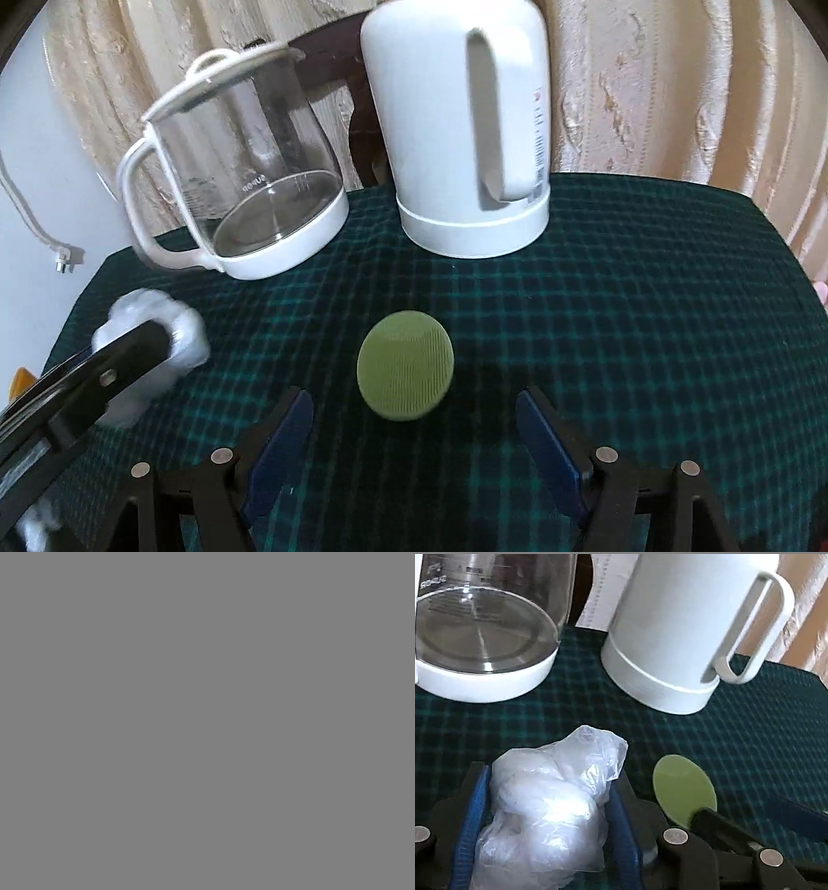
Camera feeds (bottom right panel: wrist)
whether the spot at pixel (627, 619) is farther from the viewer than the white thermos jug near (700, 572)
Yep.
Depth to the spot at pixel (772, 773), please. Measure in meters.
0.313 meters.
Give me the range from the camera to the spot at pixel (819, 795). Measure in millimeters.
321 millimeters.
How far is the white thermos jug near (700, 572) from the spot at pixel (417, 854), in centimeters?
24.6 centimeters.
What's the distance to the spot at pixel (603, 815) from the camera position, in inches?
4.3 inches.
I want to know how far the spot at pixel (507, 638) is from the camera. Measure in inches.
8.9 inches.
